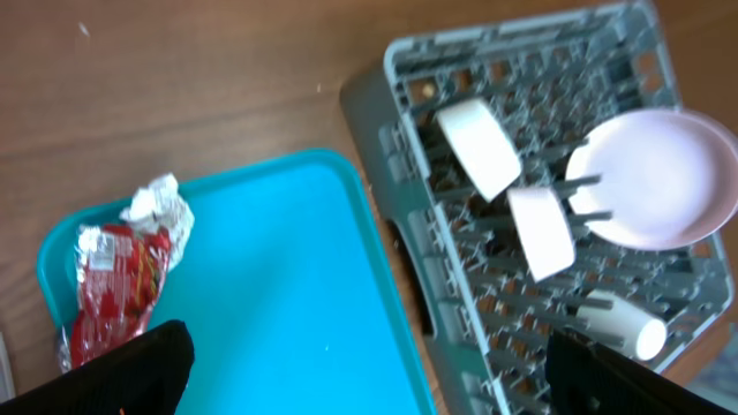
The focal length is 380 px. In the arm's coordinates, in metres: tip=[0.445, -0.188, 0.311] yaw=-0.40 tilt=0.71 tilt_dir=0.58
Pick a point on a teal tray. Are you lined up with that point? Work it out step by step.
Teal tray: at (280, 293)
Where the gripper would land if lowered vertically: (233, 274)
Error right in the picture ~ 0.049 m
Error up in the picture ~ -0.021 m
Picture right, in the arm's axes = (cos(yaw), sin(yaw)) = (cos(-0.40), sin(-0.40)) = (0.921, -0.389)
Picture up, in the arm's axes = (-sin(yaw), cos(yaw)) = (0.389, 0.921)
Move = error right * picture right + error up * picture up = 0.049 * (0.921, -0.389) + (-0.021) * (0.389, 0.921) = (0.037, -0.038) m
Target = tip + move = (0.445, -0.188) + (0.037, -0.038) = (0.482, -0.226) m
Distance to move = sqrt(0.037**2 + (-0.038)**2) = 0.053 m
Lined up (within 0.02 m)? 0.053 >= 0.02, so no
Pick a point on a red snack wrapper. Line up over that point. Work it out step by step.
Red snack wrapper: at (121, 258)
Where the gripper would land if lowered vertically: (233, 274)
Error right in the picture ~ -0.093 m
Error up in the picture ~ 0.015 m
Picture right, in the arm's axes = (cos(yaw), sin(yaw)) = (cos(-0.40), sin(-0.40)) = (0.921, -0.389)
Picture up, in the arm's axes = (-sin(yaw), cos(yaw)) = (0.389, 0.921)
Move = error right * picture right + error up * picture up = -0.093 * (0.921, -0.389) + 0.015 * (0.389, 0.921) = (-0.080, 0.050) m
Target = tip + move = (0.445, -0.188) + (-0.080, 0.050) = (0.365, -0.138) m
Distance to move = sqrt((-0.080)**2 + 0.050**2) = 0.094 m
Lined up before moving (within 0.02 m)? 0.094 >= 0.02, so no
